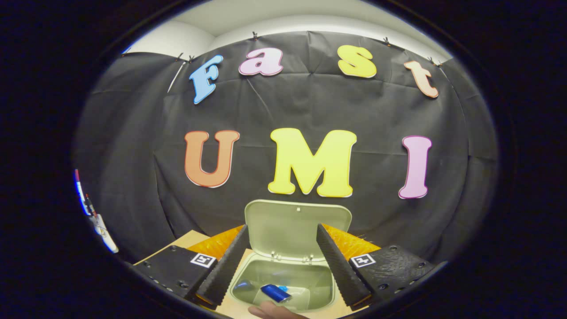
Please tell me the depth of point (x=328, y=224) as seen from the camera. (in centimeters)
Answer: Estimated at 21.5 centimeters.
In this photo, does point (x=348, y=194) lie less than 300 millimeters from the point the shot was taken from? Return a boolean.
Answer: False
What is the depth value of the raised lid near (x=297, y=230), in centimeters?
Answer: The camera is 22.9 centimeters from the raised lid near (x=297, y=230).
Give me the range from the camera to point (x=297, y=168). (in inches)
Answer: It's roughly 22.1 inches from the lens.
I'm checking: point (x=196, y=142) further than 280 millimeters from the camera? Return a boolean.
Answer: True
